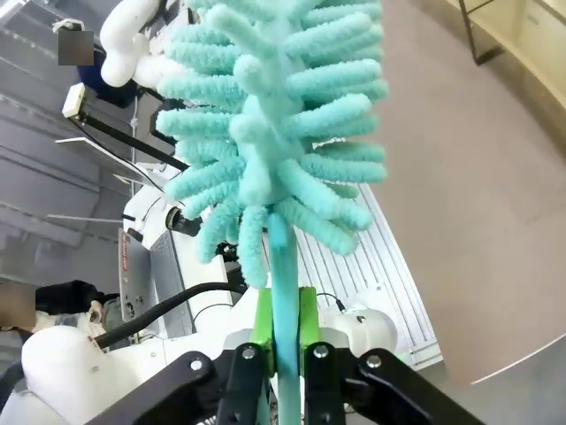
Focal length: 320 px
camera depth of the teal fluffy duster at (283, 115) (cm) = 9
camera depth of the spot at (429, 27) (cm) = 72
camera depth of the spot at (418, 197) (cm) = 64
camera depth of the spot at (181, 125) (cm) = 10
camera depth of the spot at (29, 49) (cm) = 274
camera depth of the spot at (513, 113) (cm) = 54
